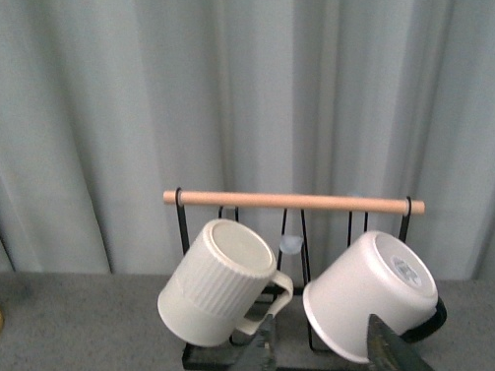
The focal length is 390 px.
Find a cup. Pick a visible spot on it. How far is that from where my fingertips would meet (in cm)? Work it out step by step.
Where the fingertips would meet: at (311, 324), depth ≈ 10.0 cm
Cup: at (226, 268), depth ≈ 32.2 cm
Ahead = object depth - fingertip depth = 32.2 - 10.0 = 22.2 cm
Right of the fingertips ≈ -5.2 cm
Down from the fingertips ≈ 0.4 cm
Distance = √(ahead² + right² + down²) = √(22.2² + (-5.2)² + 0.4²) = 22.8 cm
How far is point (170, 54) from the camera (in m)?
0.406
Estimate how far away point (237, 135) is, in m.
0.479
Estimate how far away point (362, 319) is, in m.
0.325
